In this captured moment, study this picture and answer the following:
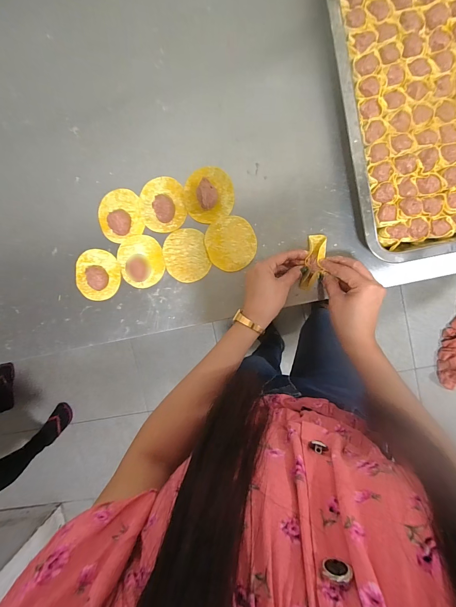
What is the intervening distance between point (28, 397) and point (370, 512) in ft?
5.664

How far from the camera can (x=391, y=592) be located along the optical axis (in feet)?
0.504

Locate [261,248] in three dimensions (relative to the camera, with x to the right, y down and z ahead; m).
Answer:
(0.052, -0.086, 0.460)

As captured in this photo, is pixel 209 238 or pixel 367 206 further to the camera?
pixel 209 238

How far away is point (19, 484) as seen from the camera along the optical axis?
4.384 ft

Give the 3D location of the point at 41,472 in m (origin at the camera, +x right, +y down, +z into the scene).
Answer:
(-0.880, 0.797, 1.377)

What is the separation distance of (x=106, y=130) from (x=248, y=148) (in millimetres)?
233

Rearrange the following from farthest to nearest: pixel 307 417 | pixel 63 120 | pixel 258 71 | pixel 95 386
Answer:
pixel 95 386, pixel 63 120, pixel 258 71, pixel 307 417

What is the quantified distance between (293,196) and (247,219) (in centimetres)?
7.6

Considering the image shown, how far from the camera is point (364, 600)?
15.0cm

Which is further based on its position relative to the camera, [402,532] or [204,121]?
[204,121]

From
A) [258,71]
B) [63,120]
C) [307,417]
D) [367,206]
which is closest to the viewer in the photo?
[307,417]

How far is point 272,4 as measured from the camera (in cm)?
42.6

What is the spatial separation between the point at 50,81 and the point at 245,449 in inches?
24.22

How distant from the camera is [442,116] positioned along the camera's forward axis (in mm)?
386

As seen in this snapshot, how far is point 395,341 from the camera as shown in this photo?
121.7 cm

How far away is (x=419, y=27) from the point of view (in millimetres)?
378

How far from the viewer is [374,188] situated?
15.88 inches

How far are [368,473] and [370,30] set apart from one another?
0.519m

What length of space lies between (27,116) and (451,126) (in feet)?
2.099

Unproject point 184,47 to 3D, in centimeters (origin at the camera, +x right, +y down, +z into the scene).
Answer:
(-6.6, -38.9, 44.4)

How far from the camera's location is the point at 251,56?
1.412ft

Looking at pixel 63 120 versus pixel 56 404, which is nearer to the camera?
pixel 63 120
